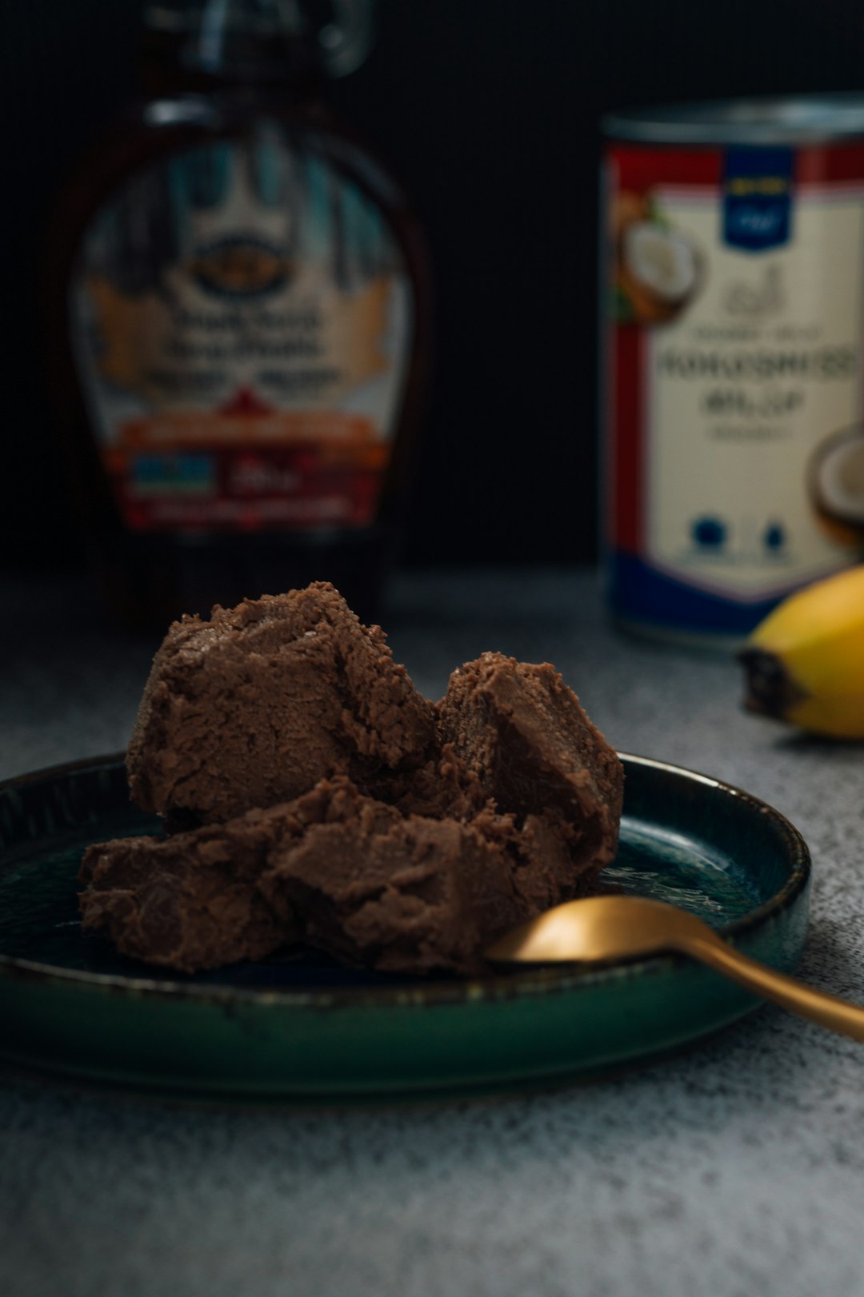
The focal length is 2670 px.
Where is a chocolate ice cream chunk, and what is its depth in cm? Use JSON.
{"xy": [273, 710], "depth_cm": 46.3}
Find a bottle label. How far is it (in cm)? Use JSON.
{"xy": [242, 339], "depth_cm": 64.9}
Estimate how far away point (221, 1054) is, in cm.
41.2
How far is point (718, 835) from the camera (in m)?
0.485
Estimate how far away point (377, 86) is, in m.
0.714
